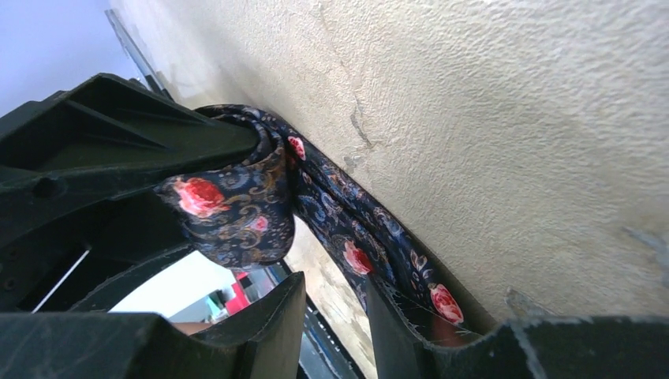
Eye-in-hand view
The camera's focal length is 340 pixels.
Input: Sideways adjustment for the fabric at (235, 203) (cm)? Number only. Use signs: + is right.
Output: -4
Input: Give the along-axis distance from the fingertip plane to the fabric at (235, 203). I need it in cm. Number only.
Output: 2
